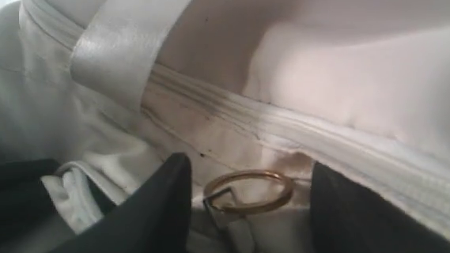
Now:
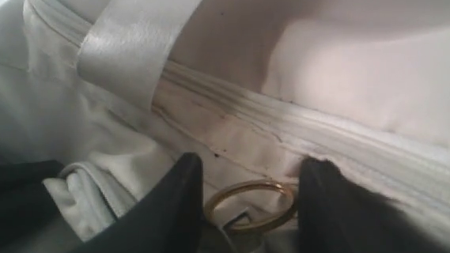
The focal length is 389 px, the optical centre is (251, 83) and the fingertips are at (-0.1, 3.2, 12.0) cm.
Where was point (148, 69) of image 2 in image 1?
[136, 72]
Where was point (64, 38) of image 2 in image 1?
[58, 42]
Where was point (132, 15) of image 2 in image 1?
[121, 20]
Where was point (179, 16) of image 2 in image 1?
[165, 22]
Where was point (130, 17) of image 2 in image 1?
[120, 23]
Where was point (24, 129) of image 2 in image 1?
[21, 129]
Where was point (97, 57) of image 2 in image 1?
[89, 60]
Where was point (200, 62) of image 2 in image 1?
[186, 65]
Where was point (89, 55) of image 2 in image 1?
[81, 59]
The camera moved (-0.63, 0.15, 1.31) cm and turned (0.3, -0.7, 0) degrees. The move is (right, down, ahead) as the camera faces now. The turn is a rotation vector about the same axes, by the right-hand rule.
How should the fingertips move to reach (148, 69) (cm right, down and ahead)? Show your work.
Same point in image 1: (136, 72)
Lens distortion: small
Without the rotation = (136, 72) rotated by (-0.3, 0.7, 0) degrees = (141, 74)
Shift in x = 141 − 148 = -7 px, too small to triangulate
Depth by eye ≈ 14.8 cm
Right of the camera = (x − centre x) × depth / focal length = (148 − 251) × 14.8 / 389 = -3.9 cm
Down from the camera = (y − centre y) × depth / focal length = (69 − 83) × 14.8 / 389 = -0.5 cm
From the fingertips = (right, down, depth) − fingertips = (-3.9, -0.5, 14.8) − (-0.1, 3.2, 12.0) = (-3.8, -3.7, 2.8) cm
Between the fingers? no
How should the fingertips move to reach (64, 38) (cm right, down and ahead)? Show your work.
Same point in image 1: (58, 42)
Lens distortion: small
Without the rotation = (58, 42) rotated by (-0.3, 0.7, 0) degrees = (64, 44)
Shift in y = 44 − 38 = 6 px, too small to triangulate
Depth by eye ≈ 16.7 cm
Right of the camera = (x − centre x) × depth / focal length = (64 − 251) × 16.7 / 389 = -8.0 cm
Down from the camera = (y − centre y) × depth / focal length = (38 − 83) × 16.7 / 389 = -1.9 cm
From the fingertips = (right, down, depth) − fingertips = (-8.0, -1.9, 16.7) − (-0.1, 3.2, 12.0) = (-7.9, -5.1, 4.7) cm
Between the fingers? no
